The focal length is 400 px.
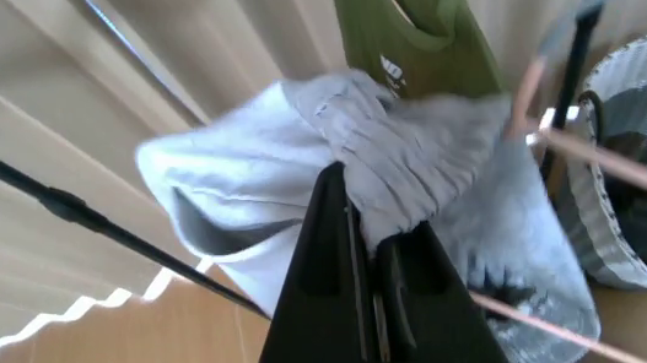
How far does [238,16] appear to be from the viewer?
22.28 inches

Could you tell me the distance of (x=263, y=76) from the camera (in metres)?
0.662

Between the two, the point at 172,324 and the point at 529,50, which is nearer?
the point at 529,50

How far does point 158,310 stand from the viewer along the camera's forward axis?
1.280 metres

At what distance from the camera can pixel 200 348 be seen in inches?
46.96

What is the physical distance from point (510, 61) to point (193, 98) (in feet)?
1.989

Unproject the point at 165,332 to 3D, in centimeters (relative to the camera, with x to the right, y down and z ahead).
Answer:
(-49.7, 47.7, 124.4)

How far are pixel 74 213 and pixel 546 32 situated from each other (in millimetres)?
847

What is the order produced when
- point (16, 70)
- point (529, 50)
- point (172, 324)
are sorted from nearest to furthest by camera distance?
point (16, 70), point (529, 50), point (172, 324)

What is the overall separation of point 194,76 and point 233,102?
0.273 ft

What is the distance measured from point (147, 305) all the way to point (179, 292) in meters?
0.123

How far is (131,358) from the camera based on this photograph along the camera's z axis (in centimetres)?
124.3

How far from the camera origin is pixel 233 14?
1.836ft

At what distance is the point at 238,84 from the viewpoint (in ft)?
2.157

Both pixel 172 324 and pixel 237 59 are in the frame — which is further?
pixel 172 324

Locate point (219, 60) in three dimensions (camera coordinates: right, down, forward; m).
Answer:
(-0.158, -0.184, 0.613)

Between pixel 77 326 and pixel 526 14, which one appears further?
pixel 77 326

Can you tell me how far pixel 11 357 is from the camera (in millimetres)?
1376

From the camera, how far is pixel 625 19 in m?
0.752

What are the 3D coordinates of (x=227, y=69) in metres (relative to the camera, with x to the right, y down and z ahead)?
(-0.149, -0.175, 0.629)

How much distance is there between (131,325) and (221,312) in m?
0.325

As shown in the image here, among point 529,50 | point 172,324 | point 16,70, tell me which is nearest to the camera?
point 16,70

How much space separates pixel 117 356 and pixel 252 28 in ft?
3.840
